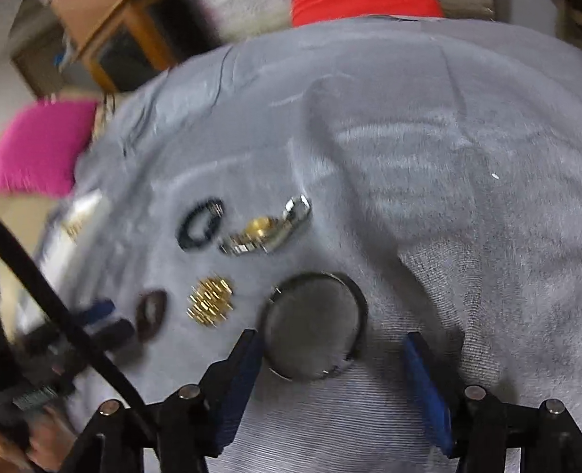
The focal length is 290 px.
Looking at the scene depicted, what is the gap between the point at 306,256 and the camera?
183 mm

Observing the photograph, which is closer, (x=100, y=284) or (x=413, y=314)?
(x=413, y=314)

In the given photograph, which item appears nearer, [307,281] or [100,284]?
[307,281]

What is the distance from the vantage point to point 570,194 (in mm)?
122

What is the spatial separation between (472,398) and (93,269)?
1.376 ft

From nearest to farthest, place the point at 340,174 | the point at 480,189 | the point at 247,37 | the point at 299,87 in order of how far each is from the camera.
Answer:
the point at 480,189 < the point at 340,174 < the point at 299,87 < the point at 247,37

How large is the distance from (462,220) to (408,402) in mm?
105

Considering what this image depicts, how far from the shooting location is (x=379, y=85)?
0.289m

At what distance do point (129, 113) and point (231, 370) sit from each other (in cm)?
81.9

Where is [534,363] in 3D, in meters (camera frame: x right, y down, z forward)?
(0.104, 0.054, 0.083)

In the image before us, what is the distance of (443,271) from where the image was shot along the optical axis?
12.9 cm

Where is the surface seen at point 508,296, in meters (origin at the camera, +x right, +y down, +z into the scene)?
(0.104, 0.028, 0.108)

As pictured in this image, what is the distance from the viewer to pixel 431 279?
0.436 feet

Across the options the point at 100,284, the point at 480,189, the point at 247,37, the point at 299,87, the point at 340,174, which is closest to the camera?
the point at 480,189

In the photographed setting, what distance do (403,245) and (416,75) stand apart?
0.793ft

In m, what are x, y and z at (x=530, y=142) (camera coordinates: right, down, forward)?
(0.184, -0.081, 0.161)

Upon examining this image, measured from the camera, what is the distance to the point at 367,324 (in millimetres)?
135

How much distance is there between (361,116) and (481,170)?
0.129 metres

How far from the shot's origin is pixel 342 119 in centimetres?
26.4

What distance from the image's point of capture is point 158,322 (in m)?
0.212

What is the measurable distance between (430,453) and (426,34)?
51.9 cm

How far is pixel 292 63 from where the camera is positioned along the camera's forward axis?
0.498m
